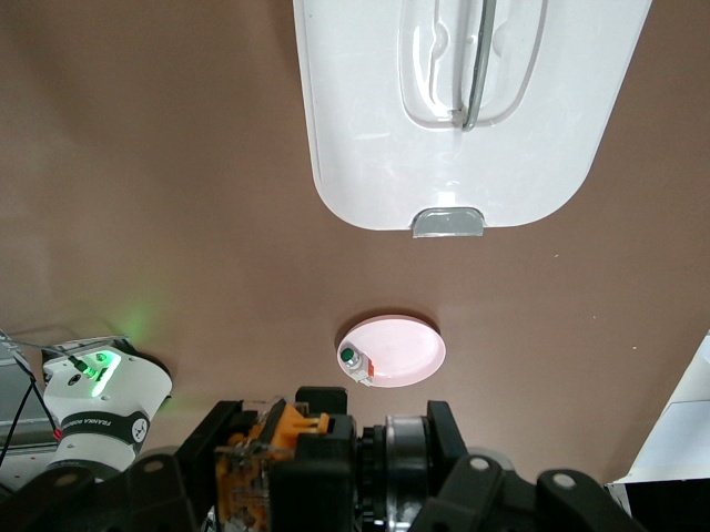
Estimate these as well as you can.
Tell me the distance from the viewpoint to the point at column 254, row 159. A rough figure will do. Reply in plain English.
Approximately 0.51m.

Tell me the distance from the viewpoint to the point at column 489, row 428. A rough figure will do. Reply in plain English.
Approximately 0.91m.

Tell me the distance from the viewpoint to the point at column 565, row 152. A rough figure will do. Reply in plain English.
Approximately 0.35m.

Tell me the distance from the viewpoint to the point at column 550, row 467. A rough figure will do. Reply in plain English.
Approximately 1.04m.

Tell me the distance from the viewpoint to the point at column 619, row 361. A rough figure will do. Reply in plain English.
Approximately 0.77m.

